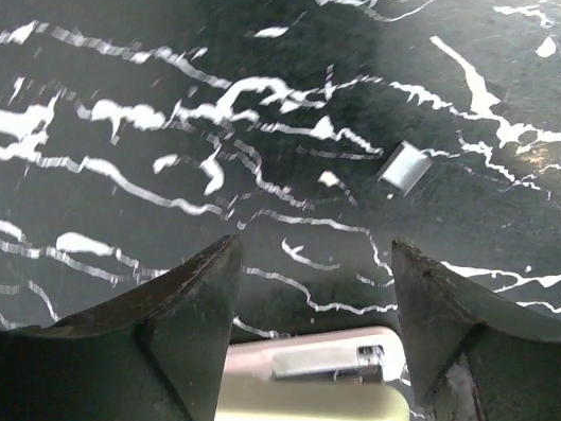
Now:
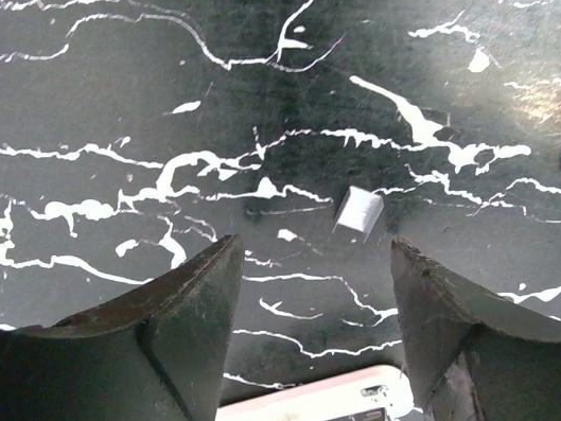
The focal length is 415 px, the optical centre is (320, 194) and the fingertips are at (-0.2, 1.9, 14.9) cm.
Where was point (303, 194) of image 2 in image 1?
[356, 141]
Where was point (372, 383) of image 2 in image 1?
[369, 342]
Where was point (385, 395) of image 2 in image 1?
[379, 356]
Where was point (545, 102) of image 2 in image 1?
out of view
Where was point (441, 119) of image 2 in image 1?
[500, 94]
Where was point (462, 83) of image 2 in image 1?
[528, 64]
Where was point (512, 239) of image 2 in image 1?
[531, 221]
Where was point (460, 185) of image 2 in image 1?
[500, 160]
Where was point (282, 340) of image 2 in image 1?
[291, 288]
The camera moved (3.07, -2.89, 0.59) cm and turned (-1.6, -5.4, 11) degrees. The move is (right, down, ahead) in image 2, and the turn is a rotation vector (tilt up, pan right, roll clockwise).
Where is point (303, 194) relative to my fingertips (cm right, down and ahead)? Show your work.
Same point in image 1: (356, 141)
Lens distortion: small
Corrected for the turn = (356, 141) rotated by (1.6, 5.4, -11) degrees = (384, 119)
Shift in x = 384 - 303 = 81 px
Pixels from centre = 384 - 320 = 64 px
Depth = (focal length * move right - pixels from centre * move ahead) / shift = (415 * 3.07 - 64 * 0.59) / 81 = (1274.05 - 37.76) / 81 = 1236.29 / 81 = 15.3 cm
Right of the camera = (x - centre x) * depth / focal length = (303 - 320) * 15.3 / 415 = -0.6 cm
Down from the camera = (y - centre y) * depth / focal length = (194 - 194) * 15.3 / 415 = 0.0 cm
Offset = (right, down, depth) - fingertips = (-0.6, 0.0, 15.3) - (-0.2, 1.9, 14.9) = (-0.4, -1.9, 0.4) cm
Between the fingers? no
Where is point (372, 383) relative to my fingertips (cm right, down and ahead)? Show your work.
Same point in image 1: (369, 342)
Lens distortion: small
Corrected for the turn = (369, 342) rotated by (1.6, 5.4, -11) degrees = (435, 316)
Shift in y = 316 - 383 = -67 px
Pixels from centre = 316 - 194 = 122 px
Depth = (focal length * move down - pixels from centre * move ahead) / shift = (415 * (-2.89) - 122 * 0.59) / (-67) = (-1199.35 - 71.98) / (-67) = -1271.33 / (-67) = 19.0 cm
Right of the camera = (x - centre x) * depth / focal length = (372 - 320) * 19.0 / 415 = 2.4 cm
Down from the camera = (y - centre y) * depth / focal length = (383 - 194) * 19.0 / 415 = 8.7 cm
Offset = (right, down, depth) - fingertips = (2.4, 8.7, 19.0) - (-0.2, 1.9, 14.9) = (2.6, 6.8, 4.1) cm
Between the fingers? no
